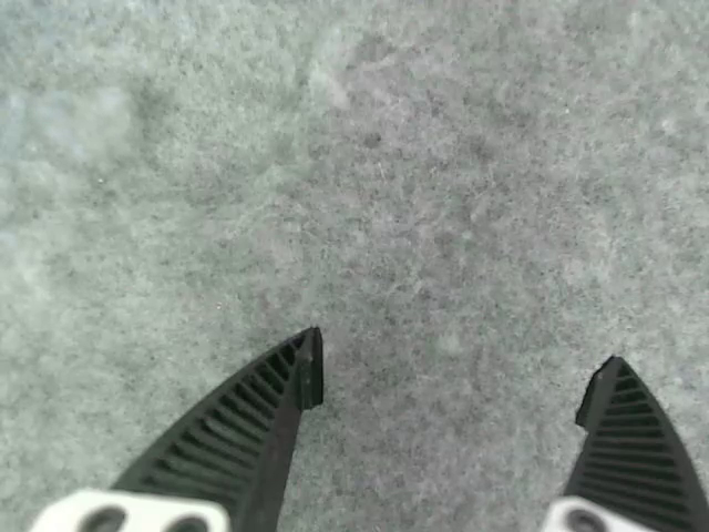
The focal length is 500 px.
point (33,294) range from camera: 5.0 in
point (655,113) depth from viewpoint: 6.0 in
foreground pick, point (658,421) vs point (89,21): point (658,421)
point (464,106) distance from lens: 5.7 in
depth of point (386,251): 5.4 in
